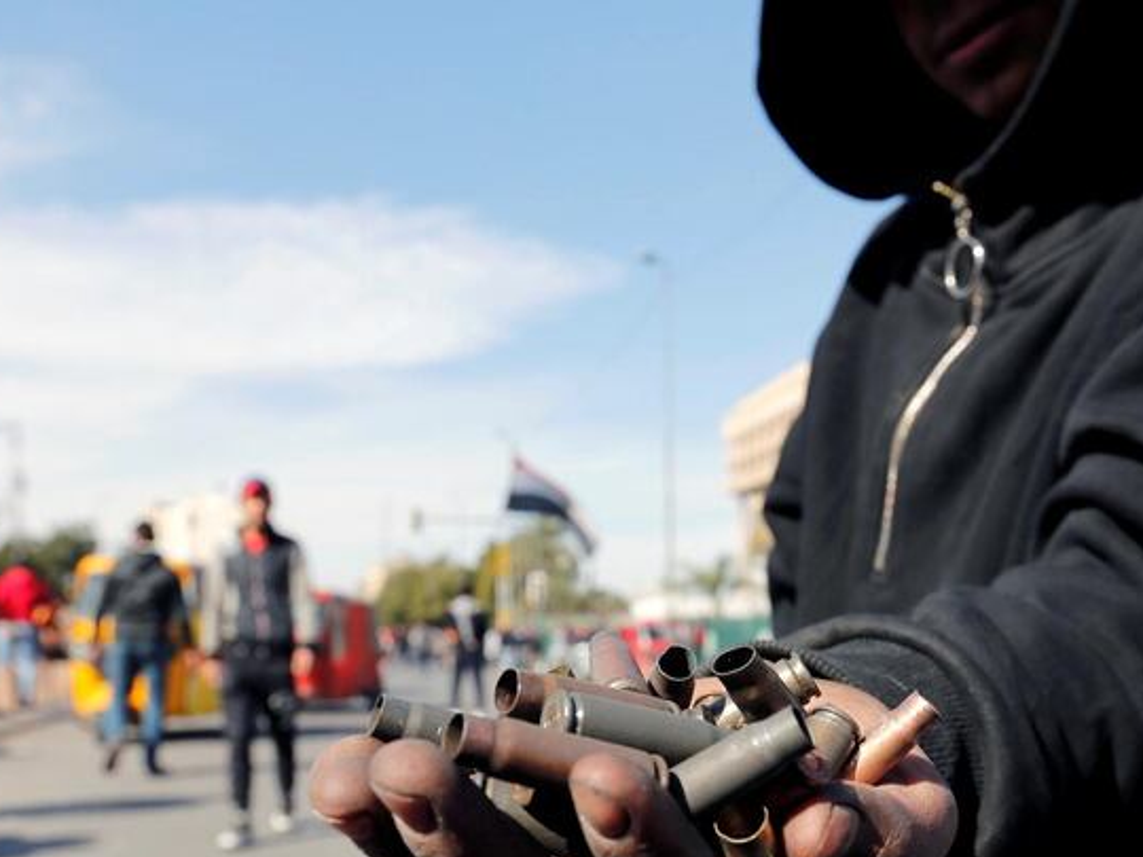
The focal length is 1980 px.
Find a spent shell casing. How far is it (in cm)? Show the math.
Position in the image: (528, 750)
Endpoints: (443, 739), (665, 767)
Size in the image = sqrt((665 - 443)^2 + (767 - 739)^2) = 224 px
Real size: about 3.9 cm
Depth = focal length * real size / size in the image = 1980 * 3.9 / 224 = 34.5 cm
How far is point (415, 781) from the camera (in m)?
0.339
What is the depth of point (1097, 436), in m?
0.472
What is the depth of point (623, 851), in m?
0.338
